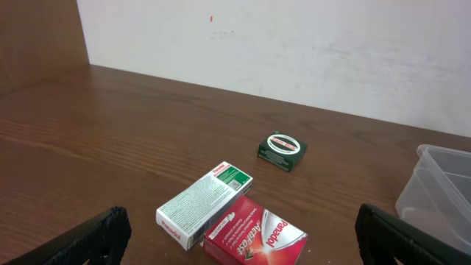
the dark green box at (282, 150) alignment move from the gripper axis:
right 7.2cm, down 12.1cm
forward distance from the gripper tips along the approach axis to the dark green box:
26.2cm
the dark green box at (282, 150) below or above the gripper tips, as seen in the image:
above
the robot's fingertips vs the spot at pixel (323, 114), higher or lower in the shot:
lower
